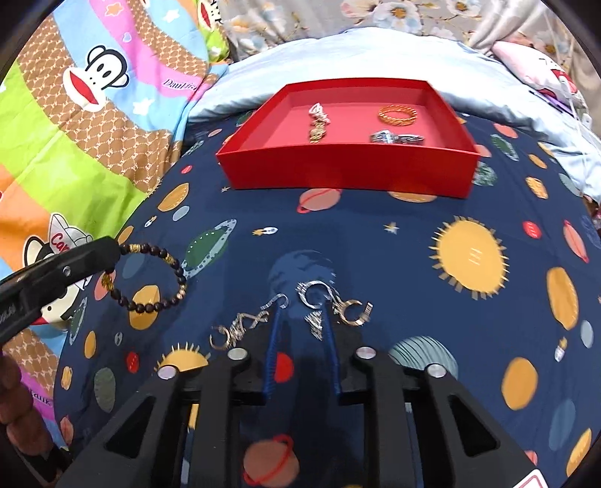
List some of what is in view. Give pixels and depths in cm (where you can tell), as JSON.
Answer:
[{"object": "silver earring", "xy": [314, 300], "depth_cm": 15.5}, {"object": "bead bracelet", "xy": [158, 278]}]

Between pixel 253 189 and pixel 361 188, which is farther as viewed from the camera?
pixel 253 189

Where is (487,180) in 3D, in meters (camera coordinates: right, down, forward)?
(0.196, -0.076, 0.178)

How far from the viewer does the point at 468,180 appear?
15.4 cm

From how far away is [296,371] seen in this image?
0.429ft

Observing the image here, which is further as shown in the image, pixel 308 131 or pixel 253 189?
pixel 308 131

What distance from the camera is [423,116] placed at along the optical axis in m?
0.270

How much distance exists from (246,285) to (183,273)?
2.27 inches

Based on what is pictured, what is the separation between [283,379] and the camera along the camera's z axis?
0.129 m

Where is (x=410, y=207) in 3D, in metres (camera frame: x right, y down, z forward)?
(0.091, -0.038, 0.179)

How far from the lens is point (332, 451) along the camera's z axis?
0.097 metres

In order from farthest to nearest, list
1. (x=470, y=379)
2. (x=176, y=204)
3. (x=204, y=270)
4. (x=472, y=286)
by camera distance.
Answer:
(x=176, y=204) > (x=204, y=270) > (x=472, y=286) > (x=470, y=379)

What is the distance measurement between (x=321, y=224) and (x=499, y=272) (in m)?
0.151

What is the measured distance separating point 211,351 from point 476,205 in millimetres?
251

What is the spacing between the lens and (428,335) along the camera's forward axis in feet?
0.405

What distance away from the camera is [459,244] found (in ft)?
0.491

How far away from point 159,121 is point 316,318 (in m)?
0.534

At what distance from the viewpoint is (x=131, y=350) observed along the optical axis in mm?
158
